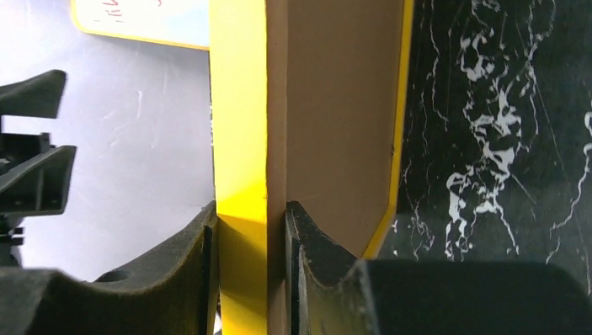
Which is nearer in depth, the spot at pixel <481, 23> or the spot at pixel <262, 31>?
spot at pixel <262, 31>
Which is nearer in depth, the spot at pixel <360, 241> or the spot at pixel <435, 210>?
spot at pixel <360, 241>
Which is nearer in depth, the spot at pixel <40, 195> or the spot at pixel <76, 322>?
spot at pixel <76, 322>
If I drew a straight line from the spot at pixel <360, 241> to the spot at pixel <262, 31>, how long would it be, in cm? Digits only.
22.3
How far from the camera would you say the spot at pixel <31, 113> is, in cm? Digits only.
37.9
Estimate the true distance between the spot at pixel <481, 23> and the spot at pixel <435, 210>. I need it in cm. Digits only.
19.1
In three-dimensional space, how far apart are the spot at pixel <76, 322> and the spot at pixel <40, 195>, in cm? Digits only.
36.9
